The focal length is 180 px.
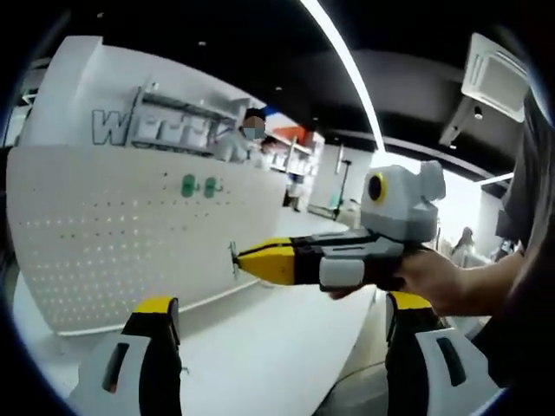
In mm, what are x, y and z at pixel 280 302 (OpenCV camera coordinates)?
(2, 278, 521)

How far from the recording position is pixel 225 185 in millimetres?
388

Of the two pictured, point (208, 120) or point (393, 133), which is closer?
point (208, 120)

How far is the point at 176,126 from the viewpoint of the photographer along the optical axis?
5.737ft

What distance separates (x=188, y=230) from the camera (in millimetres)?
343

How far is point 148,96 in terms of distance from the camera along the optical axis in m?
1.41

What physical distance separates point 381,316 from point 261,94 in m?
3.79

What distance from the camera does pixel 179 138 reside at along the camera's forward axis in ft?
6.04

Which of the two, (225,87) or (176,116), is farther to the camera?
(225,87)

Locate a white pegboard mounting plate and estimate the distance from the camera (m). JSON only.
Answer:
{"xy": [130, 251], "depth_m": 0.246}

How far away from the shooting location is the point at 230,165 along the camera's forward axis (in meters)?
0.38

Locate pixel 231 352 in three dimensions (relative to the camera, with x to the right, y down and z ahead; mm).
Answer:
(-104, 300, 299)

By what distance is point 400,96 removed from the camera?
84.62 inches

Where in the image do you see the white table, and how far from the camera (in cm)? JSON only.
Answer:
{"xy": [286, 347], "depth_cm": 34.8}

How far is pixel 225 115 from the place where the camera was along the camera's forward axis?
237.9cm

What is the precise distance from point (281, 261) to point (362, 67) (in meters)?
2.92

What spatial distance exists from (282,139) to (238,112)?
1.22 meters

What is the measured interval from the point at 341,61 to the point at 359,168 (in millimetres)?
3723

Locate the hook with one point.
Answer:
(234, 258)

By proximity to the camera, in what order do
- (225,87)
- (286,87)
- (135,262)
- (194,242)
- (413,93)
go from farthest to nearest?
(286,87) > (225,87) > (413,93) > (194,242) > (135,262)
